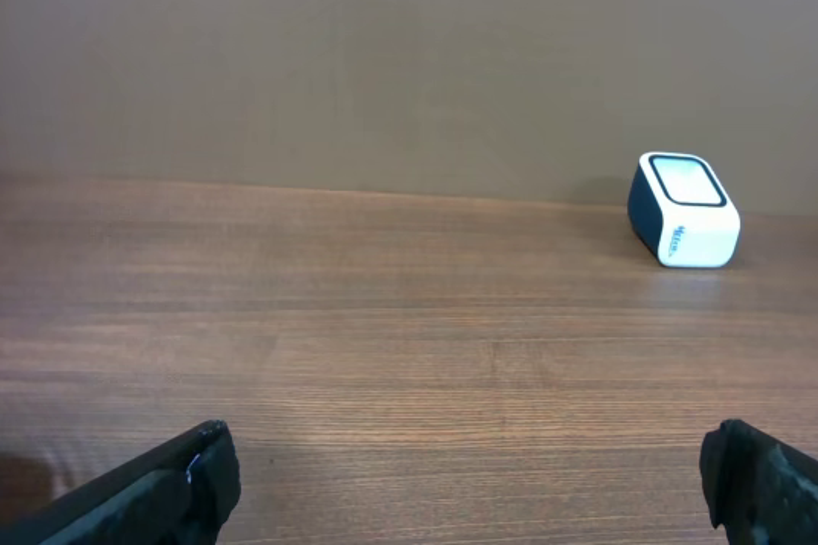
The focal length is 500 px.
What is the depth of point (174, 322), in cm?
37.5
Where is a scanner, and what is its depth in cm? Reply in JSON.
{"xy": [689, 209], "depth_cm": 50.7}
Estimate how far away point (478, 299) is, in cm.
44.1
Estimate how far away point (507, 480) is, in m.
0.289
